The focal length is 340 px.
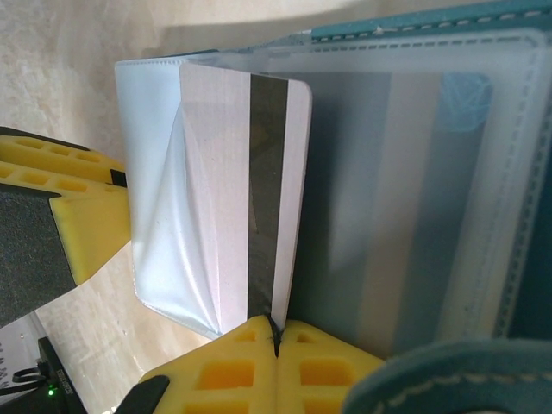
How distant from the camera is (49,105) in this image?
26.1 centimetres

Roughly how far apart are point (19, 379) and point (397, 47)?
544 millimetres

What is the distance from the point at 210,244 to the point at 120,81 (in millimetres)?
68

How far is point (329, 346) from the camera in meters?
0.074

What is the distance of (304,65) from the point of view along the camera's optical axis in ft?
0.252

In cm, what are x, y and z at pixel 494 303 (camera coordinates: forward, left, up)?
(6.2, -4.0, -1.7)

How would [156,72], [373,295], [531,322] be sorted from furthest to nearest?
1. [156,72]
2. [373,295]
3. [531,322]

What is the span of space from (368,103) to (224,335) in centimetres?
6.1

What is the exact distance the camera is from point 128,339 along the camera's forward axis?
0.224 m

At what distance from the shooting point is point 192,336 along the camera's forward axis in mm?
159

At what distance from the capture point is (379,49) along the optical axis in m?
0.066

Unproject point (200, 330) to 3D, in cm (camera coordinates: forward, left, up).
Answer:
(12.4, 2.8, -4.4)

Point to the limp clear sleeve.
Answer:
[164,250]

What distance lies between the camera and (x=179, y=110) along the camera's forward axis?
10.4cm

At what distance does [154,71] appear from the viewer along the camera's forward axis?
110 mm

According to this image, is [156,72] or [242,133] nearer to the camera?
[242,133]

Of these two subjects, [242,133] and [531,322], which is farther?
[242,133]

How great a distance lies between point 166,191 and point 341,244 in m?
0.067
